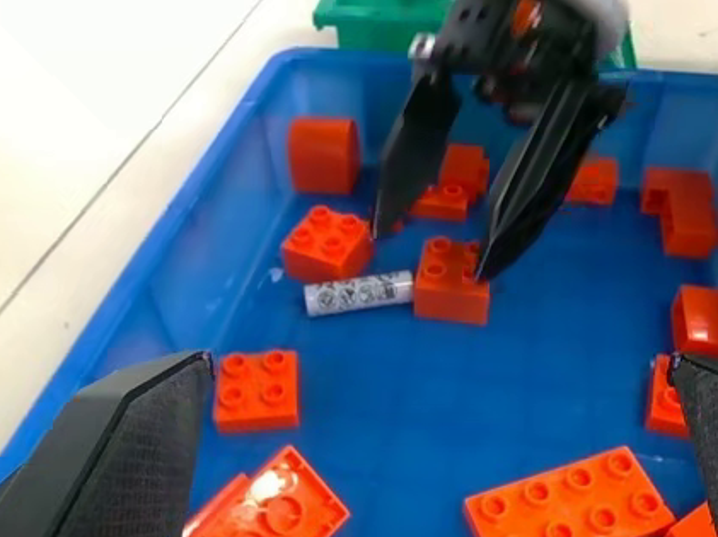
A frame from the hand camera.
[request] At what distance from the camera does the battery @ (359, 295) appear (inches)?
[reply] 10.7 in.
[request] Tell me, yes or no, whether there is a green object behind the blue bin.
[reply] Yes, there is a green object behind the blue bin.
[request] does pixel (311, 67) sit closer to the lens than pixel (553, 104) does
[reply] No.
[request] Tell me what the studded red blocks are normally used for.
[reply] They are toy building bricks, normally used for snapping together to build things.
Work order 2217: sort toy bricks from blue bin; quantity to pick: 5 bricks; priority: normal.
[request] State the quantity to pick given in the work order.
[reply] The quantity to pick is 5 bricks.
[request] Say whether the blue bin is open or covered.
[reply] The blue bin is open at the top.
